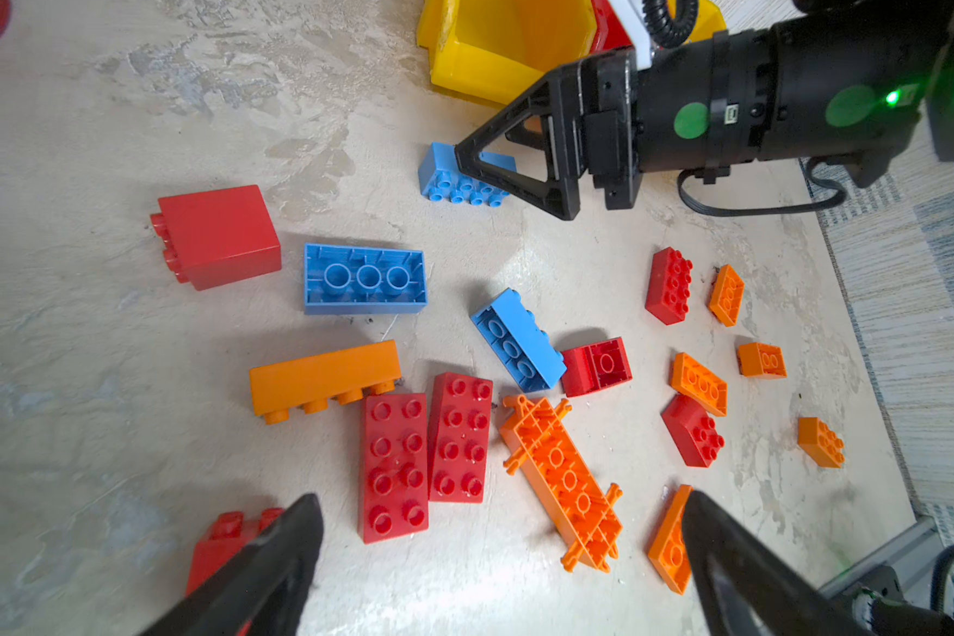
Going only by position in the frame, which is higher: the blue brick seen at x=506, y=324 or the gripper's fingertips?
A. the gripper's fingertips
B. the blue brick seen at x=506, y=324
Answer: B
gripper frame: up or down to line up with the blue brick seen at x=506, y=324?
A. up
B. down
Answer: B
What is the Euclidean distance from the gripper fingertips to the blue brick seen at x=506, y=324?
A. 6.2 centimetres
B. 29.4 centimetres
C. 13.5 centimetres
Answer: C
